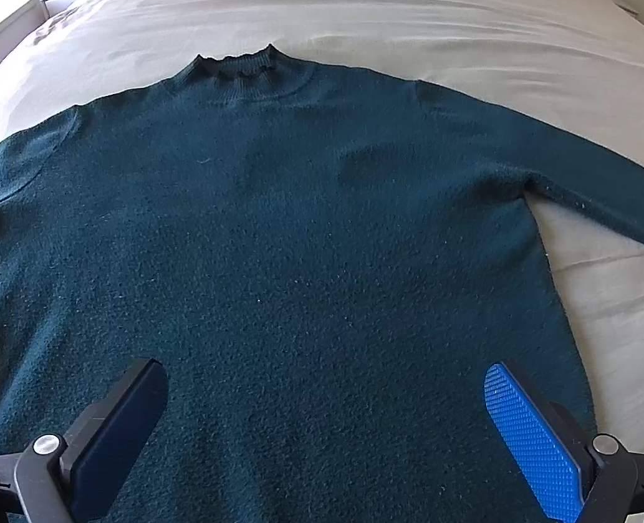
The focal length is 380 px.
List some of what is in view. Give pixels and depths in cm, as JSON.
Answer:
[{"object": "dark teal knitted sweater", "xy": [275, 237], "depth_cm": 32.0}]

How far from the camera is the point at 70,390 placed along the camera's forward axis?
24.2 centimetres

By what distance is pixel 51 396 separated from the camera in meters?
0.24

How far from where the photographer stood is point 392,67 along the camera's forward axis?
0.52 meters

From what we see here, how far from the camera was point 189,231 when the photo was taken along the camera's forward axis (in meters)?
0.33

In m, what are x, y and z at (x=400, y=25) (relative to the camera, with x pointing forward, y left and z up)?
(0.608, -0.141, 0.430)

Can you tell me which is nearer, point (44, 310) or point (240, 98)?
point (44, 310)

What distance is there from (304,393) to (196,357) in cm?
8.2

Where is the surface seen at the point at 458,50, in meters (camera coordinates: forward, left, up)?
(0.556, -0.227, 0.353)

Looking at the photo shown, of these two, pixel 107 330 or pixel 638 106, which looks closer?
pixel 107 330

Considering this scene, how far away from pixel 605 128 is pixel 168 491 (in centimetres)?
68.4

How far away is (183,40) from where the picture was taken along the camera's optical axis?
60.0 cm

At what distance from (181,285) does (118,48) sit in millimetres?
617

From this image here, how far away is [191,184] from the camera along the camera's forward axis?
1.198 ft

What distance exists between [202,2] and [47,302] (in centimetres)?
75.2

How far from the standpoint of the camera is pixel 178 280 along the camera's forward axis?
0.30 metres

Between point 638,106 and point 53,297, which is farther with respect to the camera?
point 638,106

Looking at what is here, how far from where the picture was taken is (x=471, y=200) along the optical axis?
0.32m
